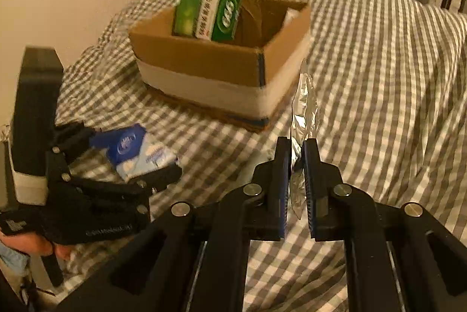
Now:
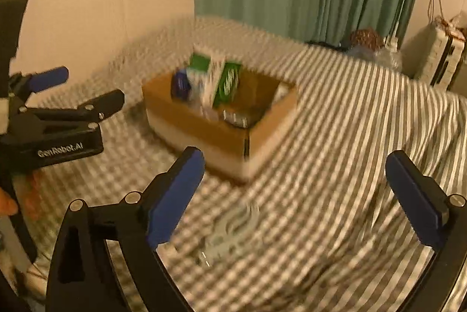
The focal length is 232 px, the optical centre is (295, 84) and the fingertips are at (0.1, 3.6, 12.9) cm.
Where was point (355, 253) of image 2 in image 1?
[413, 191]
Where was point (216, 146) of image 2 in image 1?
[225, 81]
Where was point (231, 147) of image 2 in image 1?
[242, 79]
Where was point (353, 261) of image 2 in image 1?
[413, 201]
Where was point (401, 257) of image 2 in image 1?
out of view
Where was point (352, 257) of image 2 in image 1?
[411, 197]
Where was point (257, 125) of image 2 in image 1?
[271, 42]
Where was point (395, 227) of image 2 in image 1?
[450, 154]
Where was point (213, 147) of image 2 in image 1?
[220, 84]
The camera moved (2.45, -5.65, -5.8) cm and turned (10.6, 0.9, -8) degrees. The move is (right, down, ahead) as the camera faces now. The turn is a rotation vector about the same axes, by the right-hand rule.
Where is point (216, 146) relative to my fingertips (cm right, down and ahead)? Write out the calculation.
In image 1: (225, 81)
Lens distortion: too large to triangulate
Depth ≈ 29.6 cm
Right of the camera ≈ -10.7 cm
Down from the camera ≈ 8.3 cm
Offset = (right, down, depth) - fingertips = (-10.7, 8.3, 29.6) - (0.1, 3.6, 12.9) = (-10.8, 4.7, 16.7) cm
Between the fingers? no
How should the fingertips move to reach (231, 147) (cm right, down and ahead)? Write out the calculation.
In image 1: (242, 79)
Lens distortion: too large to triangulate
Depth ≈ 28.7 cm
Right of the camera ≈ -8.4 cm
Down from the camera ≈ 8.2 cm
Offset = (right, down, depth) - fingertips = (-8.4, 8.2, 28.7) - (0.1, 3.6, 12.9) = (-8.5, 4.6, 15.8) cm
Between the fingers? no
